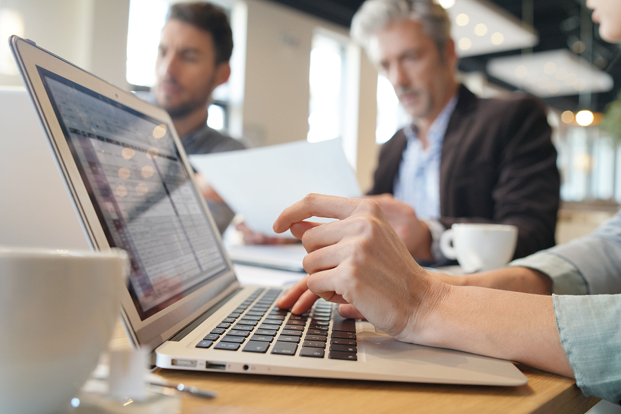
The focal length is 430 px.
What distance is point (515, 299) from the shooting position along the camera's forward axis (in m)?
0.40

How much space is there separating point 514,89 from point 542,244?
292 inches

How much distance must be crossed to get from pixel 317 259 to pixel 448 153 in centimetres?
113

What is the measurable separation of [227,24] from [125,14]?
344 millimetres

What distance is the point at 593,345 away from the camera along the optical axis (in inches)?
14.4

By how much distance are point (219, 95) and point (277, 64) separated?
649mm

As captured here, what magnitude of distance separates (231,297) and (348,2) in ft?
15.0

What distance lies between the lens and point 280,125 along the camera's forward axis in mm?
4023

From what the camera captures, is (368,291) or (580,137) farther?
(580,137)

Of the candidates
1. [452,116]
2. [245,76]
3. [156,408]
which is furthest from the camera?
[245,76]

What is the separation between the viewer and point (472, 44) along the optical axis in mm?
5262

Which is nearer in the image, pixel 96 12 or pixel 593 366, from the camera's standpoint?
pixel 593 366

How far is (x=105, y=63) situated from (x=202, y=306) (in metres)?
1.04

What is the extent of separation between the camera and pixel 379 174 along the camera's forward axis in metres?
1.73

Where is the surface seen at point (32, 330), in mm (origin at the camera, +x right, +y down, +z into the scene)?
(-139, 62, 213)

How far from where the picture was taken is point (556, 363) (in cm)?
36

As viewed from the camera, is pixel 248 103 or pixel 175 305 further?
pixel 248 103

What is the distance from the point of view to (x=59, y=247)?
0.55m

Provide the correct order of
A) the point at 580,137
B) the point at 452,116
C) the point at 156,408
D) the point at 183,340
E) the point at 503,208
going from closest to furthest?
the point at 156,408, the point at 183,340, the point at 503,208, the point at 452,116, the point at 580,137

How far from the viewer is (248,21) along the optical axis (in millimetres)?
3715

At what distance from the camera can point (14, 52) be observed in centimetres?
30

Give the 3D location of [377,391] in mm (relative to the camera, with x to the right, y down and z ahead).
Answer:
(47, 131, 303)

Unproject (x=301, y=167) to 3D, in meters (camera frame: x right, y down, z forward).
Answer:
(-0.02, -0.07, 0.80)
